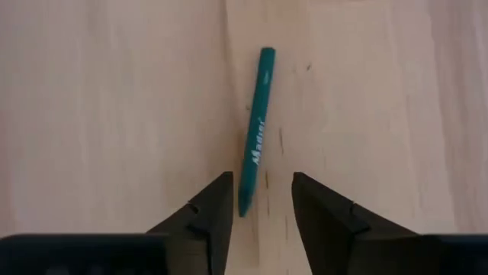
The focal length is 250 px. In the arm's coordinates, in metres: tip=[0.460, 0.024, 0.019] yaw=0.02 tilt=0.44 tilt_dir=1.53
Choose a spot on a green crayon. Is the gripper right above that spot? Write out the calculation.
Green crayon: pixel (255, 131)
Where the gripper would land: (260, 177)
Offset right in the picture ≈ -0.003 m
Offset up in the picture ≈ 0.024 m
Picture right, in the arm's axes = (cos(yaw), sin(yaw)) = (cos(0.02), sin(0.02)) = (1.000, 0.020)
Picture up, in the arm's axes = (-sin(yaw), cos(yaw)) = (-0.020, 1.000)
Move = offset right * picture right + offset up * picture up = -0.003 * (1.000, 0.020) + 0.024 * (-0.020, 1.000) = (-0.003, 0.024) m
Target = tip + move = (0.460, 0.024) + (-0.003, 0.024) = (0.457, 0.048) m
Distance to move = sqrt((-0.003)^2 + 0.024^2) = 0.024 m
Lined up (within 0.02 m)? 0.024 >= 0.02, so no
